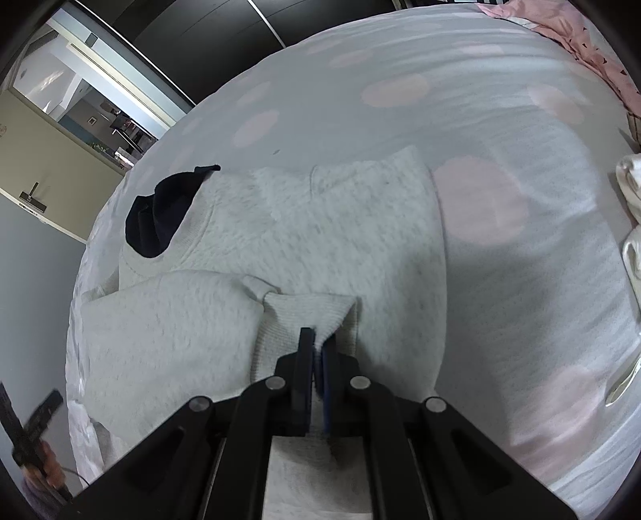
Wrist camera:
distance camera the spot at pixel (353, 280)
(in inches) Approx. 5.5 in.
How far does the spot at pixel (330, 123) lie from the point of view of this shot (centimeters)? Approx. 21.0 cm.
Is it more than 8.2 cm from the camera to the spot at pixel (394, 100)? Yes.
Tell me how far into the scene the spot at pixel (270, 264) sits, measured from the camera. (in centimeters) Approx. 16.4 cm.
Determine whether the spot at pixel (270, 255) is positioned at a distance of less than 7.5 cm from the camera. No.
